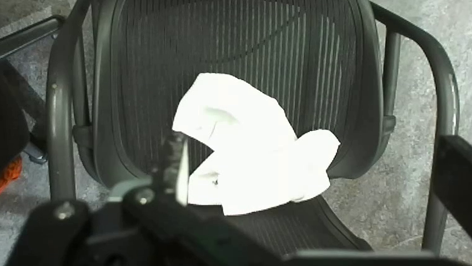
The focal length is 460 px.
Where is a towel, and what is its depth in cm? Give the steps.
Location: (261, 172)
Edges: (172, 128), (327, 175)
Apparent size = sqrt((327 - 172)^2 + (175 - 128)^2) = 162 px
True size ≈ 30.2 cm
Depth = focal length * true size / apparent size = 460 * 30.2 / 162 = 85.8 cm
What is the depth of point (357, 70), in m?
0.83
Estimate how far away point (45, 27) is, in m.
1.15
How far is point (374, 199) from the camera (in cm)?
141.6
